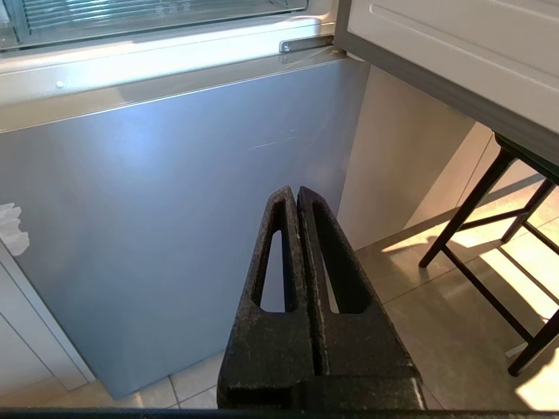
camera range to point 297,145: 66.8 centimeters
closest to lens, point 194,167 or point 417,309: point 194,167
depth reading for point 505,297: 125.0 centimeters
point 505,297 to point 297,145 dist: 100.2 centimeters
